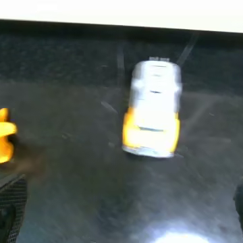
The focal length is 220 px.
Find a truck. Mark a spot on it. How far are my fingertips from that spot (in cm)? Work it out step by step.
Where the fingertips would meet: at (118, 202), depth ≈ 9.6 cm
Truck: at (153, 109), depth ≈ 23.3 cm
Ahead = object depth - fingertip depth = 23.3 - 9.6 = 13.7 cm
Right of the fingertips ≈ 3.8 cm
Down from the fingertips ≈ -5.0 cm
Straight-line distance = √(ahead² + right² + down²) = √(13.7² + 3.8² + (-5.0)²) = 15.1 cm
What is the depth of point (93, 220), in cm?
25.9
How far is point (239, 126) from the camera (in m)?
0.30
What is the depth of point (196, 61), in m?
0.34
